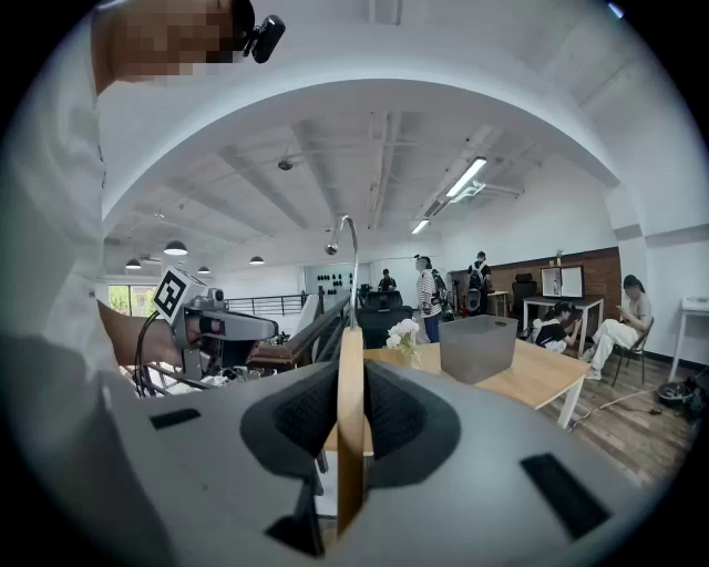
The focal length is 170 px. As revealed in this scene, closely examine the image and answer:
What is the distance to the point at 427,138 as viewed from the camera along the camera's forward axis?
6.905 feet

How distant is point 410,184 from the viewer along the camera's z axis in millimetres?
3462

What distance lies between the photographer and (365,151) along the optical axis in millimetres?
2543

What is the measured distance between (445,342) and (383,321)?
2.568 ft

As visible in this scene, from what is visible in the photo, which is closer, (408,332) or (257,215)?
(408,332)

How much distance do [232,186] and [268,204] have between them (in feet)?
3.903

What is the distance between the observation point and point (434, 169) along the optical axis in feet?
9.361

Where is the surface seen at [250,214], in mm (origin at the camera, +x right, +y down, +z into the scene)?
(-3245, -2125, 4547)

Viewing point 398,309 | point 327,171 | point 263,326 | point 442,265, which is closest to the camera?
point 263,326

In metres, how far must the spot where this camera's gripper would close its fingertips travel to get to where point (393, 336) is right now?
0.636

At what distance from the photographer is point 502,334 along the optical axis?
1.917 ft

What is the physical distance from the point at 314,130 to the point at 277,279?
5.002m

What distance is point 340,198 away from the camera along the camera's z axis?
4333 mm

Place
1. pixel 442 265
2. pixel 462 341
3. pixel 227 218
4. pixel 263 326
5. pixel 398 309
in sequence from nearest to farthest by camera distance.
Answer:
1. pixel 263 326
2. pixel 462 341
3. pixel 398 309
4. pixel 227 218
5. pixel 442 265

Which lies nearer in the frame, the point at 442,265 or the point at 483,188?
the point at 483,188

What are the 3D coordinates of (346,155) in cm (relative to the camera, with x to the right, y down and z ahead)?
(-15.9, -234.6, 267.1)

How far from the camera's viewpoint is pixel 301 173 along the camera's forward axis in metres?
3.164

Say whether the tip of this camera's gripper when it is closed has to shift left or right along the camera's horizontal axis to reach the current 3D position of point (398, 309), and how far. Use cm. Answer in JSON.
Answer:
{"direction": "right", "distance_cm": 38.9}

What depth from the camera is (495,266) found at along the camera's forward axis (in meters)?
3.489

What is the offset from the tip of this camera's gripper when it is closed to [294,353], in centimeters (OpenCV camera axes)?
(-21.3, 20.8, 45.6)

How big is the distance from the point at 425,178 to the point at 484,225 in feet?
6.752

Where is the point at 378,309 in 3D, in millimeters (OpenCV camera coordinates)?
(203, 237, 1428)

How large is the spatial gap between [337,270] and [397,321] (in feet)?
15.768

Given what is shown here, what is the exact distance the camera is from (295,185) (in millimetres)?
3617

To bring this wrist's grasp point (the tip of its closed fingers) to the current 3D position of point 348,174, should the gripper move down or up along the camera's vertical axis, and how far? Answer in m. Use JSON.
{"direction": "up", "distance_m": 2.377}

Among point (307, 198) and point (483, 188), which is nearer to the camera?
point (483, 188)

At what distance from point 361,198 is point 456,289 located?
4.190 meters
